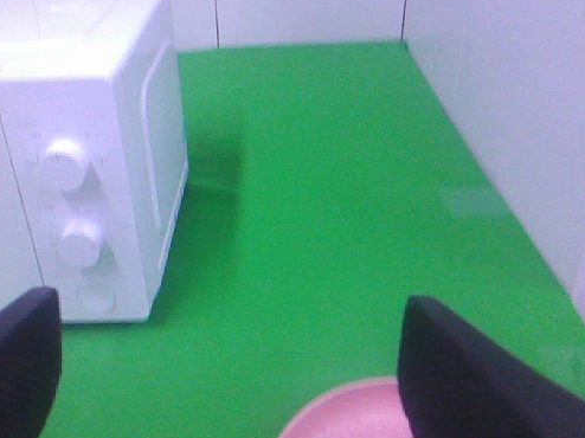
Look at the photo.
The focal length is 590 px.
In your own frame, how far and which ways do you need to move to touch the pink plate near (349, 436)?
9.1 cm to the right; 27.0 cm down; 24.8 cm forward
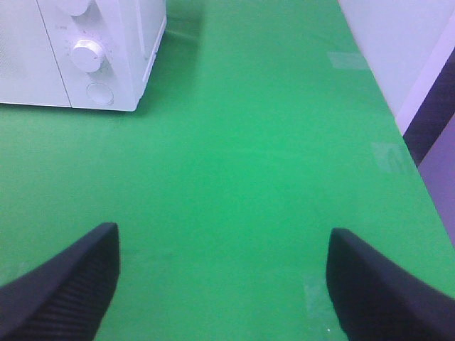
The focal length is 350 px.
In your own frame, how far and which ways do you need to move to touch the round button near (87, 53)?
16.0 cm to the left; 3.6 cm up; 34.7 cm forward
